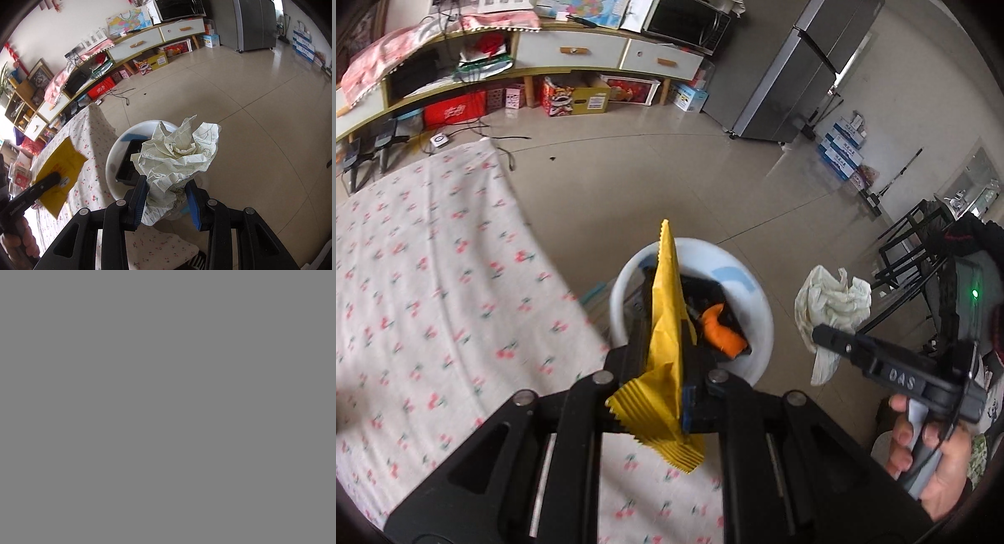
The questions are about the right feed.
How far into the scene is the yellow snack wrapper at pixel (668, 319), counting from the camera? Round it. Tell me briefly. It's roughly 10 cm from the lens.
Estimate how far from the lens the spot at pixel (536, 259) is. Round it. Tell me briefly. The depth is 22 cm.
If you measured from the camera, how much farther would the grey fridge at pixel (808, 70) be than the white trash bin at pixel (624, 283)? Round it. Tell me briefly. Depth difference is 77 cm.
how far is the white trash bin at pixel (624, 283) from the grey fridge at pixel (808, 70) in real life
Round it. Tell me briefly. It comes to 168 cm.
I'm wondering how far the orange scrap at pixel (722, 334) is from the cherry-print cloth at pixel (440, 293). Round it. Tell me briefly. Roughly 27 cm in a straight line.
